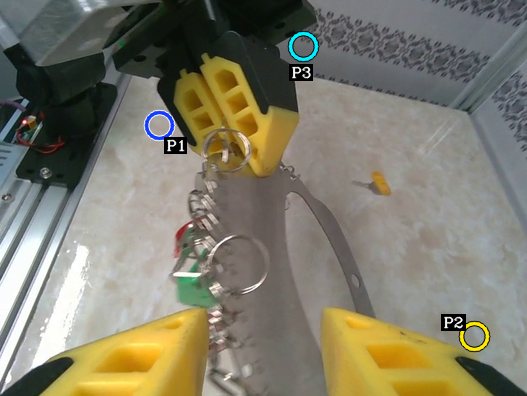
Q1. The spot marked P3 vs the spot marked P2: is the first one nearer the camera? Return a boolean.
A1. False

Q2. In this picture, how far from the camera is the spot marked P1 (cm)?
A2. 50.1

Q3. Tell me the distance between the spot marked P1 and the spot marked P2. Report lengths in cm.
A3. 53.8

